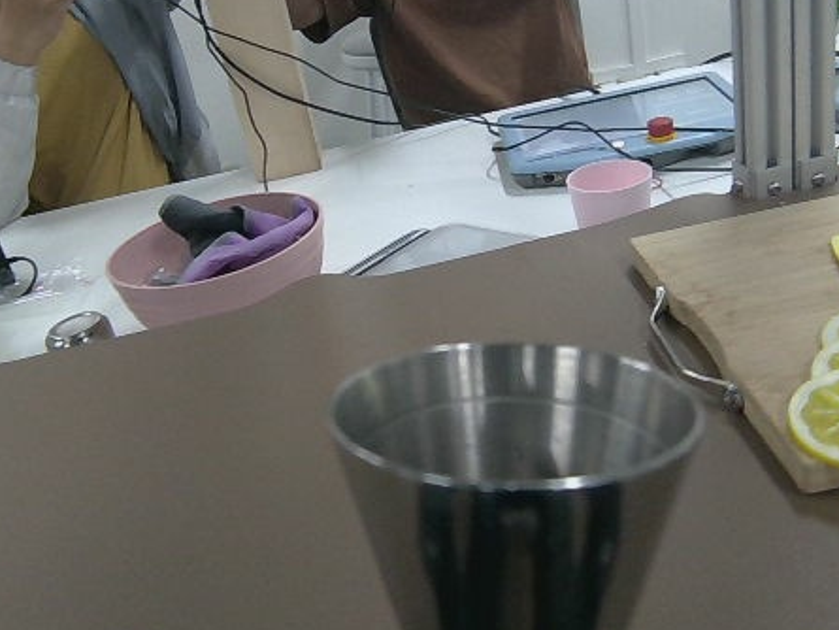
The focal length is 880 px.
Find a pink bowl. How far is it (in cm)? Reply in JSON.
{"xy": [217, 270], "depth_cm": 73.4}
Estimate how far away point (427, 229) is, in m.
0.910
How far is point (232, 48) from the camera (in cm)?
113.7
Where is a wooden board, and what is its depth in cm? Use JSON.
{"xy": [736, 298], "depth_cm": 49.1}
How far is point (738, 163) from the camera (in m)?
0.635
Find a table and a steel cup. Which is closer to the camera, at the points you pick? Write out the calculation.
Table: pixel (80, 493), depth ~ 46.9 cm
Steel cup: pixel (517, 513), depth ~ 13.7 cm
Compare the depths: 13.7 < 46.9
Answer: steel cup
